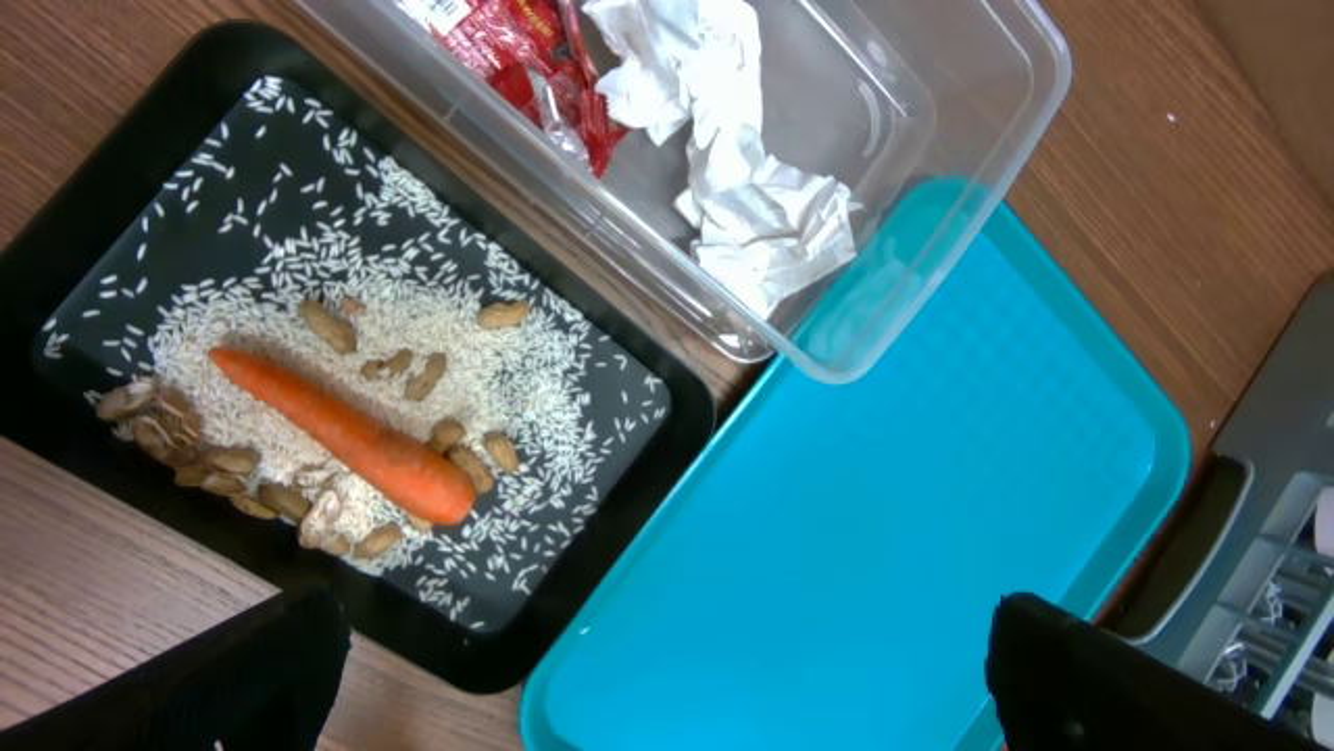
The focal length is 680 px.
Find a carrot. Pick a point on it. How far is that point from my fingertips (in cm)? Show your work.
Where the fingertips would meet: pixel (663, 617), depth ~ 9.5 cm
Carrot: pixel (409, 472), depth ~ 30.7 cm
Forward = object depth - fingertip depth = 30.7 - 9.5 = 21.2 cm
Right of the fingertips ~ -11.7 cm
Down from the fingertips ~ 0.9 cm
Total distance = sqrt(forward**2 + right**2 + down**2) = sqrt(21.2**2 + (-11.7)**2 + 0.9**2) = 24.2 cm
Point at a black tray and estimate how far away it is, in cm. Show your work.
Pixel: (238, 53)
Edge pixels: (75, 176), (585, 600)
Apparent size = sqrt((585 - 75)**2 + (600 - 176)**2) = 663 px
True size ~ 28.8 cm
Distance = focal length * true size / apparent size = 680 * 28.8 / 663 = 29.5 cm
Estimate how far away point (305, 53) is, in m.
0.291
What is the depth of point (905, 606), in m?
0.430
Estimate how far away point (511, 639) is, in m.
0.354
